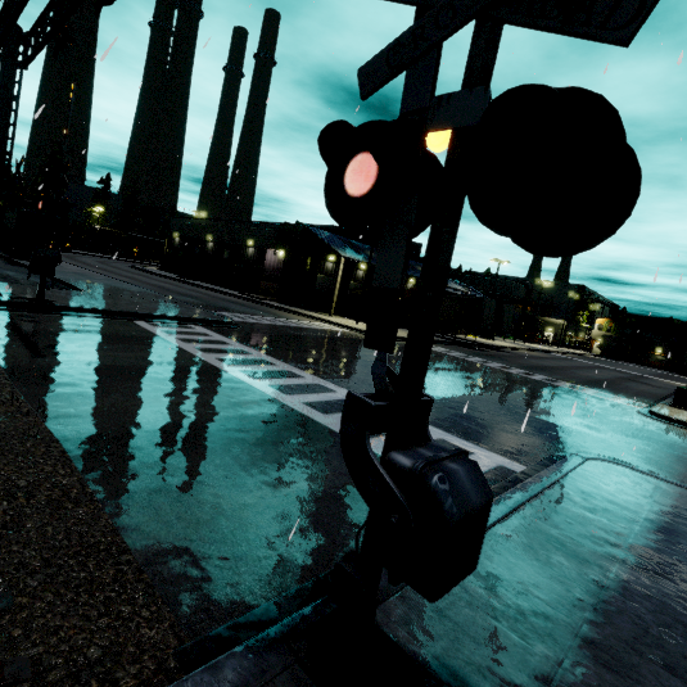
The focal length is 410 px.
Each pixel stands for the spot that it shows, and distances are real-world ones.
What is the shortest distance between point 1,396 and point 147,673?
6000 mm

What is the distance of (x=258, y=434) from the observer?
24.7ft

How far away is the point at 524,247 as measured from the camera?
101 inches

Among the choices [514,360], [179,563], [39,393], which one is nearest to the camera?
[179,563]

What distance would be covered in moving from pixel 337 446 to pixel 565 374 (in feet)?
91.9

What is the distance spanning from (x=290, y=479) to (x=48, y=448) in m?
3.26

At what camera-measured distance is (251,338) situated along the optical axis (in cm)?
1785

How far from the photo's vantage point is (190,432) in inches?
277

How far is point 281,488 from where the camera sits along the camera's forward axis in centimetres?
581

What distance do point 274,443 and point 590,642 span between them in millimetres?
4967

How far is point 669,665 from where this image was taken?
12.1ft

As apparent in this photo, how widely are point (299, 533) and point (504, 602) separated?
2223 mm

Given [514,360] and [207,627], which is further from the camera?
[514,360]

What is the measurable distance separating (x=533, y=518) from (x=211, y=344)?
11770 millimetres

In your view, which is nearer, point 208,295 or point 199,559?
point 199,559

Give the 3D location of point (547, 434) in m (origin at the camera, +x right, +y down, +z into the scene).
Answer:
(5.79, 2.56, 11.78)

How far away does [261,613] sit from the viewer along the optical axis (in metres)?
3.58

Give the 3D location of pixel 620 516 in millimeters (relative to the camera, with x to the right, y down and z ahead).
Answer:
(4329, 2690, 6549)

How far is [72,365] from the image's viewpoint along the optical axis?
9.27 meters

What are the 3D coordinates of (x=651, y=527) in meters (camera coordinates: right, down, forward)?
(4.70, 2.79, 6.41)

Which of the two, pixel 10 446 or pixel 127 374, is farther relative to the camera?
pixel 127 374

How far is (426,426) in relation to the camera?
312 centimetres

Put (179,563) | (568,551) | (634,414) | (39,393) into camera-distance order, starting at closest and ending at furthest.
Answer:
(179,563), (568,551), (39,393), (634,414)
